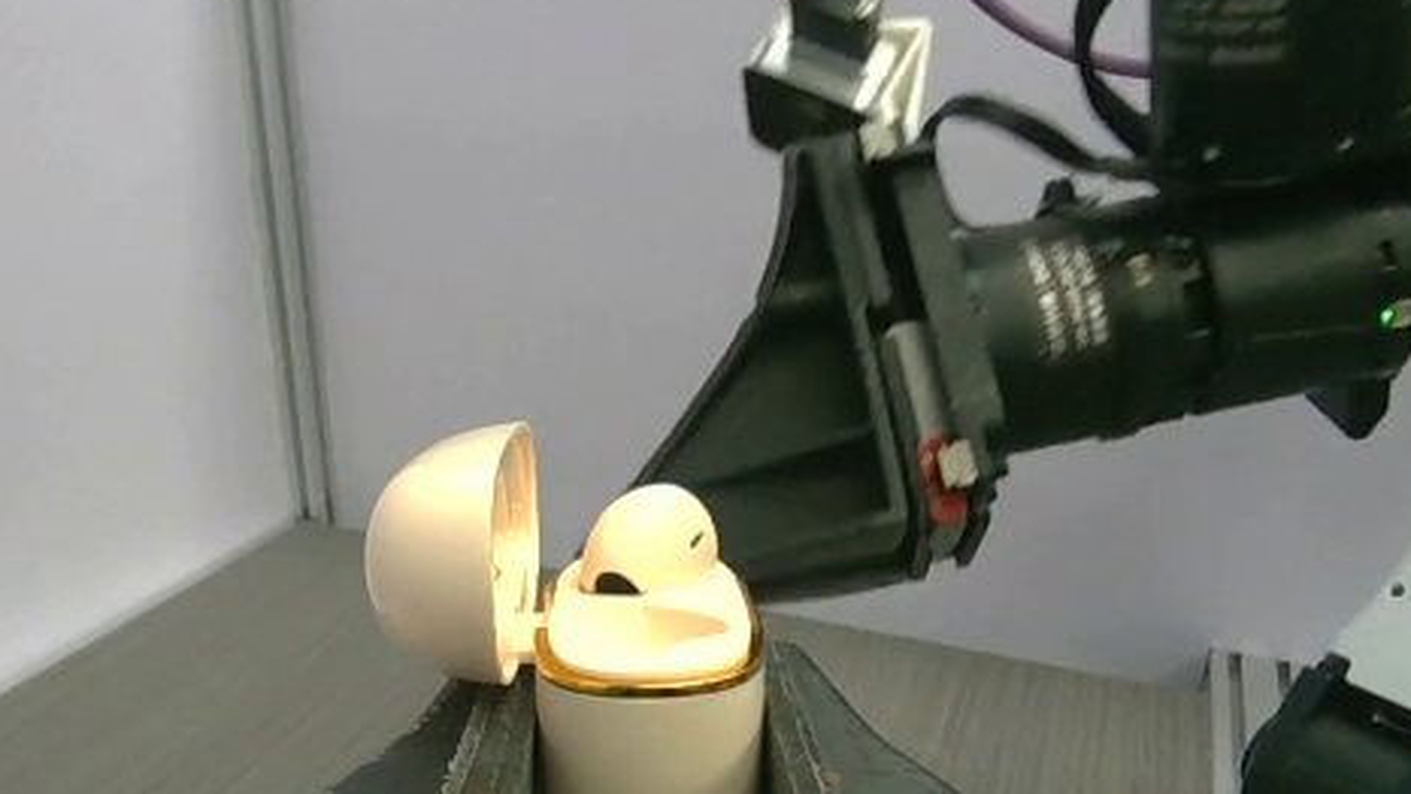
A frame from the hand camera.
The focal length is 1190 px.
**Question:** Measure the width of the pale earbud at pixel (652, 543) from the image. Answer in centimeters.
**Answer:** Close to 1.3 cm.

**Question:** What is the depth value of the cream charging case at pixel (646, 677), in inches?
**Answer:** Approximately 4.2 in.

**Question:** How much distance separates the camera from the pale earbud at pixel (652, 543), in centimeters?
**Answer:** I'd say 12.1 cm.

